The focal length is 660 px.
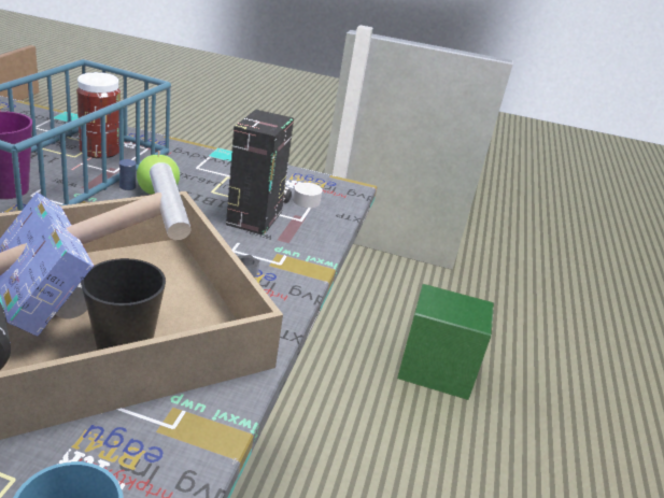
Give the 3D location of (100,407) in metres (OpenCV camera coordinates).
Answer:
(-0.228, 0.156, 0.631)

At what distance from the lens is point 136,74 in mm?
1128

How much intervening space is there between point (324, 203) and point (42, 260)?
0.532m

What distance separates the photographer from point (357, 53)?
246.8cm

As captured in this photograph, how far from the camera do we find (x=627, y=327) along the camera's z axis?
267.6 centimetres

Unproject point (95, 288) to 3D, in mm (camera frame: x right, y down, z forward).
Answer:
(-259, 44, 700)

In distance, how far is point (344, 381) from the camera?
2137mm

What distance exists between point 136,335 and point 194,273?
0.194m

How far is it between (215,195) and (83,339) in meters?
0.411

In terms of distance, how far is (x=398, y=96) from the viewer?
2551 millimetres

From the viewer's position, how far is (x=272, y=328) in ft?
2.297

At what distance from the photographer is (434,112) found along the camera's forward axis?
8.358 feet

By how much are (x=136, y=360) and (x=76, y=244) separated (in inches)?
6.33

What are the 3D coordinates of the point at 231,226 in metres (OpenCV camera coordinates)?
(-0.153, -0.034, 0.989)

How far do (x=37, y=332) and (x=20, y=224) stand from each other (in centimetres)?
15.9

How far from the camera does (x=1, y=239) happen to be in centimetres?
76.9

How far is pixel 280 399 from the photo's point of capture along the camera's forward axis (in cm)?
201.7
